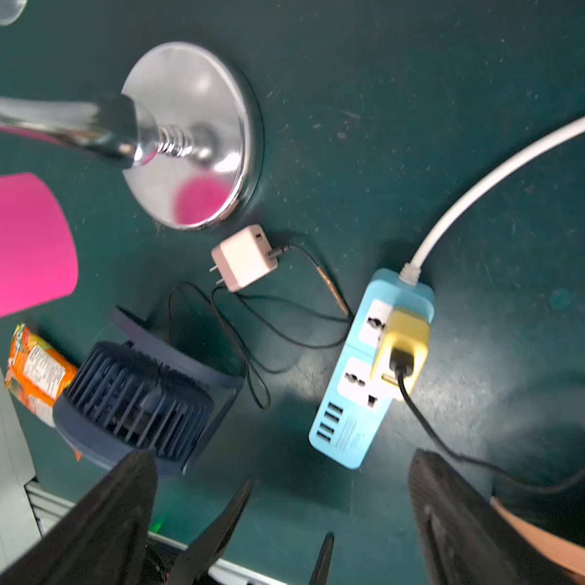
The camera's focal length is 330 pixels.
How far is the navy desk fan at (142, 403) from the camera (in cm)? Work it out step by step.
Real span: about 13.5 cm
Opposite edges: (81, 367), (207, 443)
Span in pixels = sqrt((207 - 81)^2 + (443 - 367)^2) = 147 px
Depth = focal length * real span / span in pixels = 330 * 13.5 / 147 = 30.3 cm
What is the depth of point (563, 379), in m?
0.231
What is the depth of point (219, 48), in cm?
27.3
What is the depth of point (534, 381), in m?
0.239
